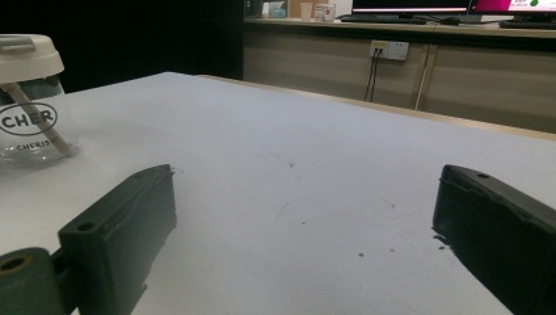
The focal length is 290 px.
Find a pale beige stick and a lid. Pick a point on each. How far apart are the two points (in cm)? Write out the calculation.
Pale beige stick: at (49, 133), depth ≈ 27.8 cm
Lid: at (29, 55), depth ≈ 24.7 cm
Difference across the image ≈ 6.5 cm
Depth difference = 27.8 - 24.7 = 3.1 cm
Total distance = √(difference across the image² + depth difference²) = √(6.5² + 3.1²) = 7.2 cm
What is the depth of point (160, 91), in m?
0.529
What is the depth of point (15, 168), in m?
0.280
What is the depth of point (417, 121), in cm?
39.7
